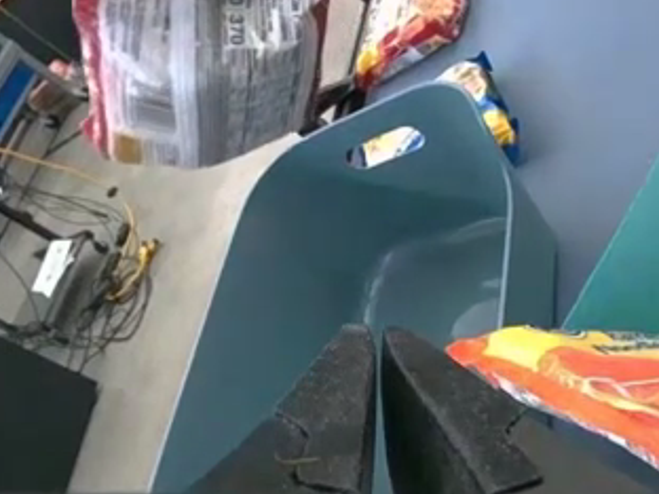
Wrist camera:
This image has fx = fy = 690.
**Question:** Work out how far the spot at pixel (39, 188) is from the camera's viewpoint.
**Answer:** about 452 cm

**Question:** Report the point-to-point distance between the spot at pixel (237, 39) and the spot at pixel (30, 174).
**Answer:** about 481 cm

**Question:** Depth reading at the spot at pixel (119, 482)?
**Answer:** about 222 cm

**Question:** Depth comparison between the spot at pixel (237, 39) and the spot at pixel (197, 279): which is farther?
**Answer:** the spot at pixel (197, 279)

**Question:** distance camera the spot at pixel (119, 385)
**Answer:** about 256 cm

**Question:** what depth is the spot at pixel (30, 174) at
**Answer:** about 462 cm

**Question:** Camera distance of the spot at pixel (252, 167)?
**Answer:** about 270 cm

**Question:** What distance is there between the spot at pixel (39, 188) and the spot at pixel (252, 167)?
**Answer:** about 245 cm

